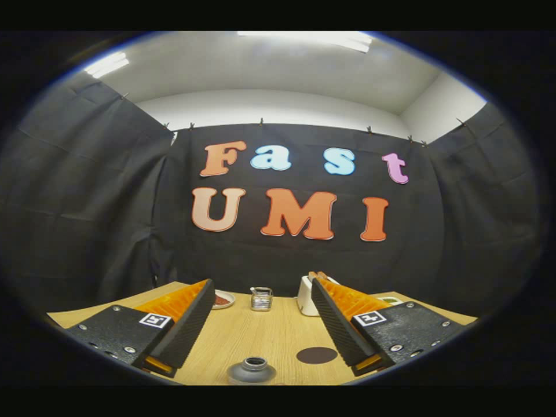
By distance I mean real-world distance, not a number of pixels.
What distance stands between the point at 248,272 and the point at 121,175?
2.738ft

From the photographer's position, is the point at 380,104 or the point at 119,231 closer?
the point at 119,231

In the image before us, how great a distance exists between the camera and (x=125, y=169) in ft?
2.312

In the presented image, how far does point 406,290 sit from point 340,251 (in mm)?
498

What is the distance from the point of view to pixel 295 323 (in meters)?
0.508

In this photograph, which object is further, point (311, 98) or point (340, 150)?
point (311, 98)

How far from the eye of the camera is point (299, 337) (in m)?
0.416

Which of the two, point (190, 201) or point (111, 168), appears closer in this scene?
point (111, 168)

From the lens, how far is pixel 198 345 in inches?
13.11

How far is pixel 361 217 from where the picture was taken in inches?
32.90

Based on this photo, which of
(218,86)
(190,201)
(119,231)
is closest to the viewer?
(119,231)

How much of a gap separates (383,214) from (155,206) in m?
1.186

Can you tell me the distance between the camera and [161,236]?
86.1 cm

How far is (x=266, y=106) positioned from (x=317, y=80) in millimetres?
551

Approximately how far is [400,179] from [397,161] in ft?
0.406

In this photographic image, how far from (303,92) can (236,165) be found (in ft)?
3.706

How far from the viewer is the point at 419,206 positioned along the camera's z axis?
2.749 feet

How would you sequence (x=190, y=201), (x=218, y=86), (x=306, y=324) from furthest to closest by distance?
1. (x=218, y=86)
2. (x=190, y=201)
3. (x=306, y=324)

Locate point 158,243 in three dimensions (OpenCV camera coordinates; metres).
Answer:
(-0.627, 0.211, 0.847)

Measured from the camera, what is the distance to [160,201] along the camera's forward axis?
888 millimetres

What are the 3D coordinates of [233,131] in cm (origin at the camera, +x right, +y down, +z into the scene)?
(-24.5, -51.4, 98.5)

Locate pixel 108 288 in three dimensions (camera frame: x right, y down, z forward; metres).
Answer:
(-0.805, 0.443, 0.551)

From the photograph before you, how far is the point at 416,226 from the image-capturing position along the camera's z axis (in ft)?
2.679
